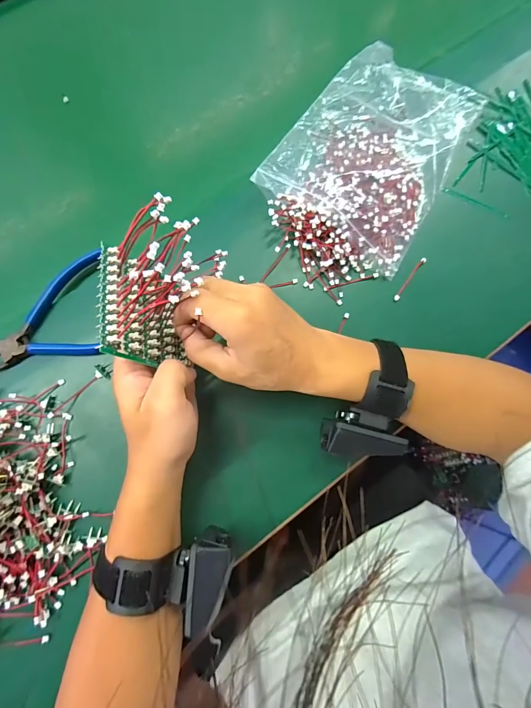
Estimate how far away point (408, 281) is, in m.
0.350
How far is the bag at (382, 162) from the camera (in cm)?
36.6
